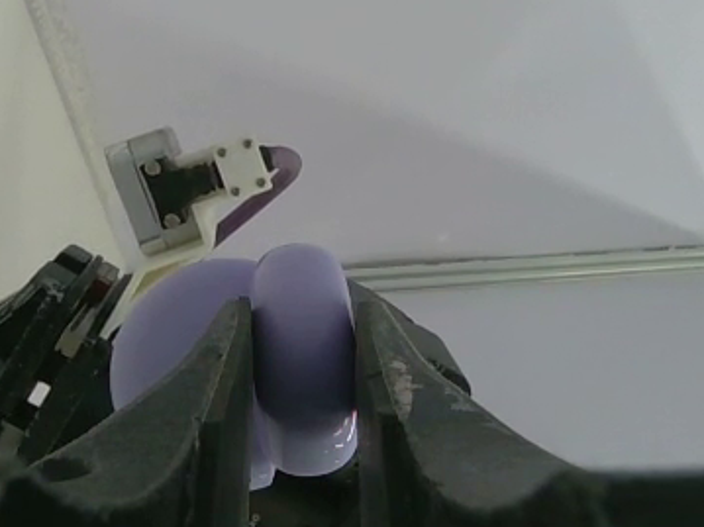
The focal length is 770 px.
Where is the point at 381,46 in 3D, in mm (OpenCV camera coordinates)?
(28, -210, 729)

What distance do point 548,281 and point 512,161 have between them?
0.887 ft

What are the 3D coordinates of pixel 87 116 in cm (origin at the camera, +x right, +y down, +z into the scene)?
(-27.2, -15.1, 76.6)

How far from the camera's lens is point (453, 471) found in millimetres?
74

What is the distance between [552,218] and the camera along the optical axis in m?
1.05

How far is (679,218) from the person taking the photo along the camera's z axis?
3.569ft

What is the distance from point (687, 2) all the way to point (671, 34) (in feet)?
0.14

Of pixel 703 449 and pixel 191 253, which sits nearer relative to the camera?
pixel 191 253

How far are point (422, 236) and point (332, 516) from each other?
786 millimetres

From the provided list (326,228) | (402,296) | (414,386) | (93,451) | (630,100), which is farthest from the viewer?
(402,296)

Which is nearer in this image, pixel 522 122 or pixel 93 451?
pixel 93 451

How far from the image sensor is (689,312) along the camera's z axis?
113.1 centimetres

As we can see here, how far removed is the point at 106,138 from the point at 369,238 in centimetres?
39.0

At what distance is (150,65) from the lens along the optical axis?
0.71m

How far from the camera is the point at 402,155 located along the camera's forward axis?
0.89m

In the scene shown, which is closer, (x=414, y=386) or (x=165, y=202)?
(x=414, y=386)

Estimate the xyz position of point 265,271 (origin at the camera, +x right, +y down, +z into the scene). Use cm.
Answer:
(-1.7, 0.1, 15.0)

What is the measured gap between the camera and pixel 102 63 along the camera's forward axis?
0.71m

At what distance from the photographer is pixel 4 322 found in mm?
254

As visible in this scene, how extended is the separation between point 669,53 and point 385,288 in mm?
485

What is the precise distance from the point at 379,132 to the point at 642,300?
52.3 centimetres

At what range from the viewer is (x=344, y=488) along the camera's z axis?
0.956ft

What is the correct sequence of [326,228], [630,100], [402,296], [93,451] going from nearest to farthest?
[93,451]
[630,100]
[326,228]
[402,296]
